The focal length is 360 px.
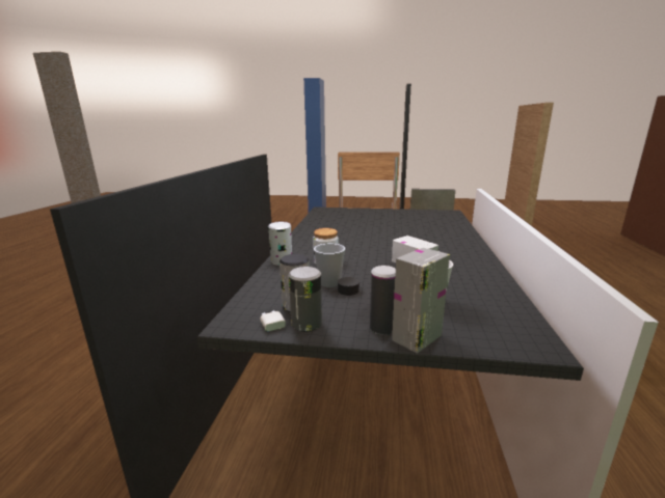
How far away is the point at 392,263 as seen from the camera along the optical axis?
1.102 meters

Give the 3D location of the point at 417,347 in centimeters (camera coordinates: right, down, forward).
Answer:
(15.7, 18.2, 66.8)

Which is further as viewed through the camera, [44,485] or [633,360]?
[44,485]

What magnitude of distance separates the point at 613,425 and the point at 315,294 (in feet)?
1.937

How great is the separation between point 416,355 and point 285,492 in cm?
73.3

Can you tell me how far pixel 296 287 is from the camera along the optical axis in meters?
0.712

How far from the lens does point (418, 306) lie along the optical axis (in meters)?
0.643

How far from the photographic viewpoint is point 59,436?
1.283 meters

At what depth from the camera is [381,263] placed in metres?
1.103

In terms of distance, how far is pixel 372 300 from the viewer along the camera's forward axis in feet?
2.351

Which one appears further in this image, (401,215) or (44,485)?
(401,215)

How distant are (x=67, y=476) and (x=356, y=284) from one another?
3.683 ft

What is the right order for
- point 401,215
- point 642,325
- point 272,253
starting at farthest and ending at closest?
1. point 401,215
2. point 272,253
3. point 642,325

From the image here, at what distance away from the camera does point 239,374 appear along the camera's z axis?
1.563m

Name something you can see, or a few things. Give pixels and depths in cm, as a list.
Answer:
- cap (348, 285): 89.2 cm
- can (382, 300): 70.0 cm
- box (420, 298): 63.5 cm

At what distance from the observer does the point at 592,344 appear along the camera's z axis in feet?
2.342

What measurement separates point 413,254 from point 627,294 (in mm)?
2356

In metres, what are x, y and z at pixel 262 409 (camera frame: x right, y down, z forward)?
(-0.271, 0.621, 1.393)
